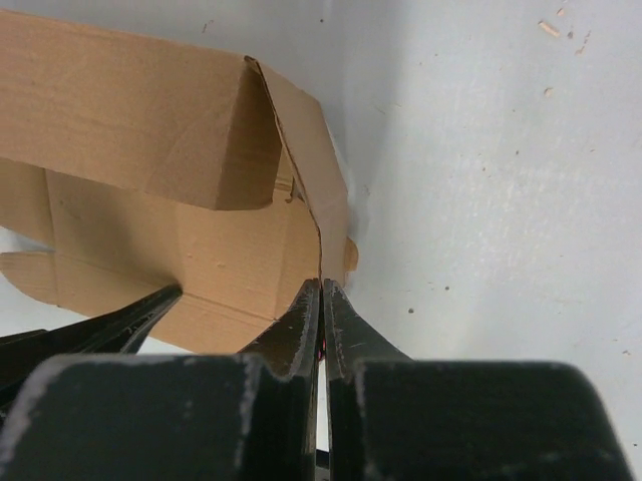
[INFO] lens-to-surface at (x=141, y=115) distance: 150 millimeters
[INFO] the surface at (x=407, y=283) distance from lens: 235 millimeters
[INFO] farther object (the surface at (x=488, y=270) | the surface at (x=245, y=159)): the surface at (x=488, y=270)
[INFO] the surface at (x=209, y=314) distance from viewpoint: 270 millimeters
